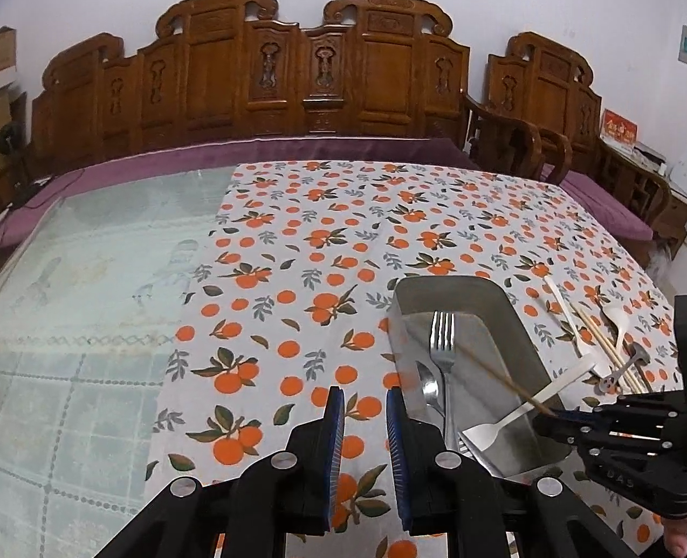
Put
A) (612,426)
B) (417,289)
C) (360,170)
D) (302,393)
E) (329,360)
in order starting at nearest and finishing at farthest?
1. (612,426)
2. (302,393)
3. (329,360)
4. (417,289)
5. (360,170)

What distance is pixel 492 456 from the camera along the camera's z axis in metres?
0.233

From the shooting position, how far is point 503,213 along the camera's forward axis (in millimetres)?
579

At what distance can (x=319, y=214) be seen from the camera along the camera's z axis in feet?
1.708

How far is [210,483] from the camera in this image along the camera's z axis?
0.210 metres

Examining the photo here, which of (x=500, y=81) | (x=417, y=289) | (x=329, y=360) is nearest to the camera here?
(x=329, y=360)

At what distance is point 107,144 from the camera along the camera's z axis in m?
1.133

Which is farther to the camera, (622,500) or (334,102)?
(334,102)

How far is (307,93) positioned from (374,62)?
298mm

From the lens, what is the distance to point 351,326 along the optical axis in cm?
34.5

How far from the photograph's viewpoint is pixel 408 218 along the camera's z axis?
528mm

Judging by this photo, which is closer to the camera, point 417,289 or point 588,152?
point 417,289

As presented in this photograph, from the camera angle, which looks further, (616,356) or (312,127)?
(312,127)

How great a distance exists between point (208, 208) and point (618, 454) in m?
0.614

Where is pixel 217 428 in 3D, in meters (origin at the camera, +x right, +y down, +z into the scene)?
(-0.110, 0.125, 0.249)

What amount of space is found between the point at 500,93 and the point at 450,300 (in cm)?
134.7

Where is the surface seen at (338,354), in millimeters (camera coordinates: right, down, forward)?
(-5, 73, 317)

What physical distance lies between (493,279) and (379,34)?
1.197 m

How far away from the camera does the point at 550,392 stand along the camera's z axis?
0.732 ft

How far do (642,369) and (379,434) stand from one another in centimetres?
38.1

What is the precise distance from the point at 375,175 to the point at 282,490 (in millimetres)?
649

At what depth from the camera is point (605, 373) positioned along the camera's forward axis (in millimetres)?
290

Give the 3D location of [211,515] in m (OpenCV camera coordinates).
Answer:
(-0.034, 0.057, 0.062)
